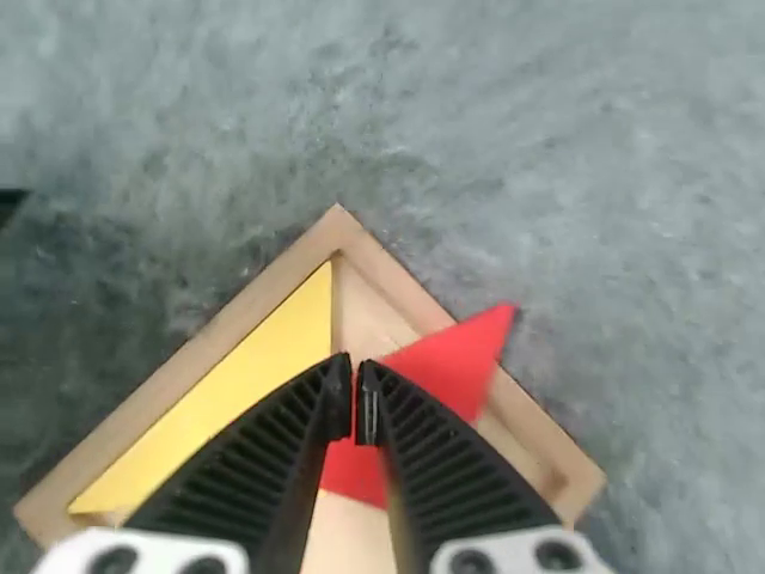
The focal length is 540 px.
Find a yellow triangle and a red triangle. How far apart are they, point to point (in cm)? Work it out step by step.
Yellow triangle: at (291, 341), depth ~ 15.8 cm
Red triangle: at (452, 364), depth ~ 16.4 cm
Difference in the image plane ~ 4.9 cm
Depth difference = 16.4 - 15.8 = 0.6 cm
Distance = sqrt(difference in the image plane**2 + depth difference**2) = sqrt(4.9**2 + 0.6**2) = 4.9 cm
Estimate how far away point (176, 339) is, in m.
0.160
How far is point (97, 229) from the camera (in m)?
0.159
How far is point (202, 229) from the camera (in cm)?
16.5
